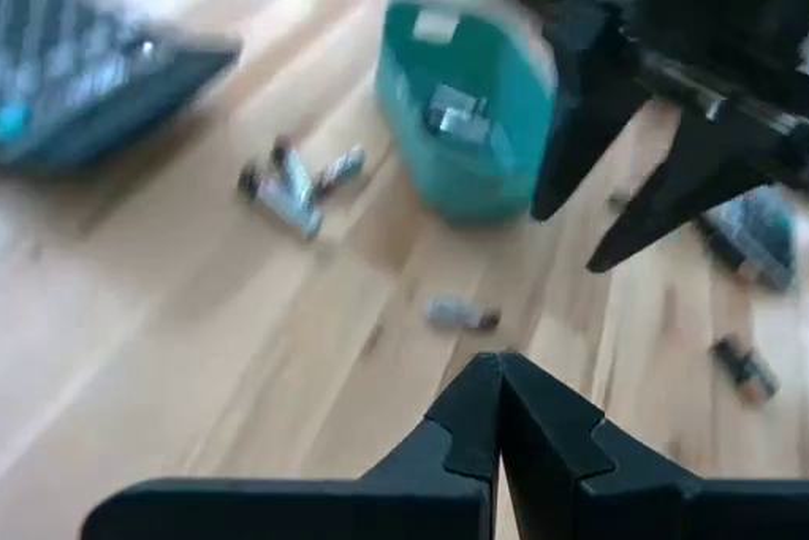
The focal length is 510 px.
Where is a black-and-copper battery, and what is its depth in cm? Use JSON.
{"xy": [749, 372], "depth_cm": 35.2}
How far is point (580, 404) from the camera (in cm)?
7.9
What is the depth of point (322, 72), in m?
0.354
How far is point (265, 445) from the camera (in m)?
0.218
